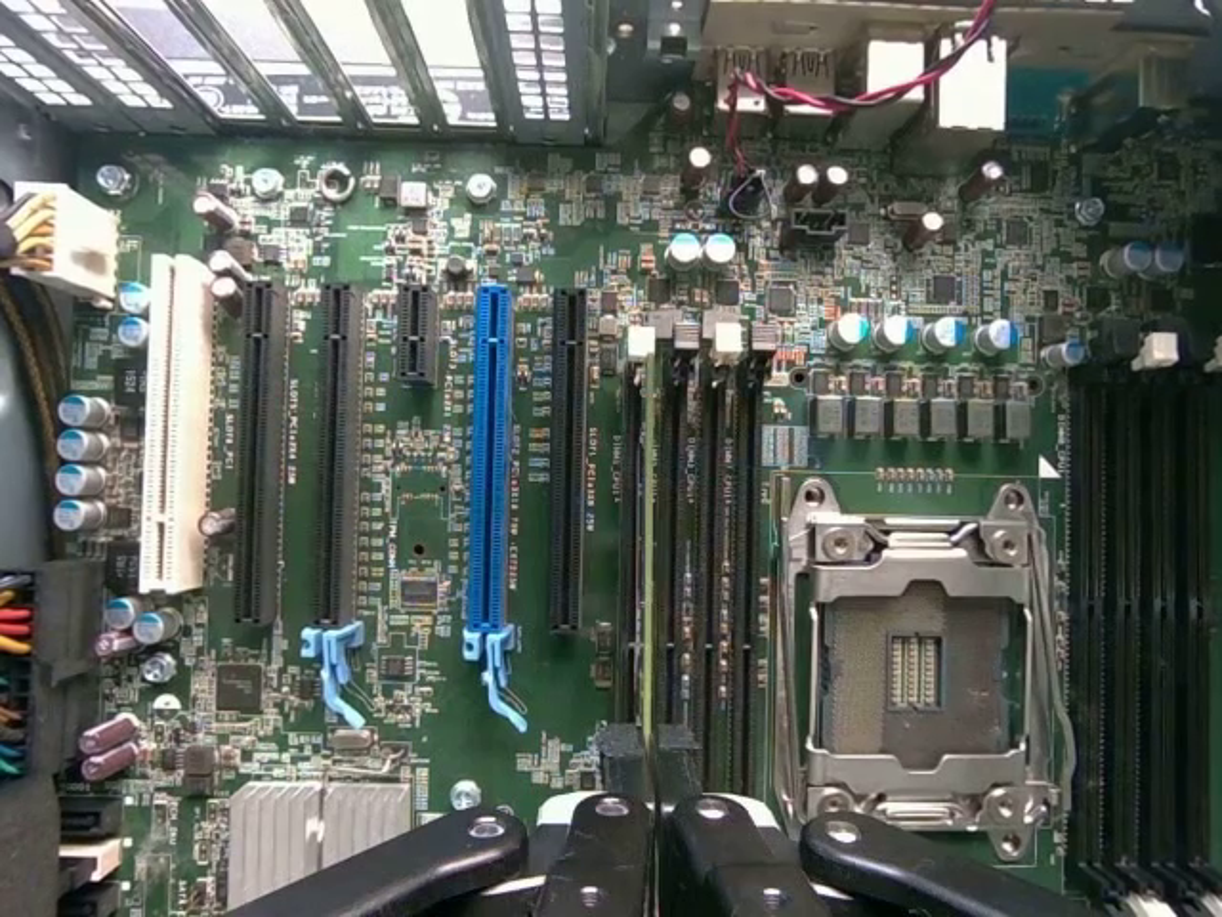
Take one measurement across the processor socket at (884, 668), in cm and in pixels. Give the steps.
True size ≈ 7.7 cm
Edges: (779, 665), (1053, 673)
Size in the image = √((1053 - 779)² + (673 - 665)²) = 274 px
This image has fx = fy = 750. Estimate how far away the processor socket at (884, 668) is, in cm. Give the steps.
Depth = focal length × true size / size in the image = 750 × 7.7 / 274 = 21.1 cm
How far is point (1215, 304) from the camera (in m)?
0.214
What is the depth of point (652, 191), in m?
0.210
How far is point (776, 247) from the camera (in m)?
0.211
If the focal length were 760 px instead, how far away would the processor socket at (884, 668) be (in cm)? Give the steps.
Depth = focal length × true size / size in the image = 760 × 7.7 / 274 = 21.4 cm
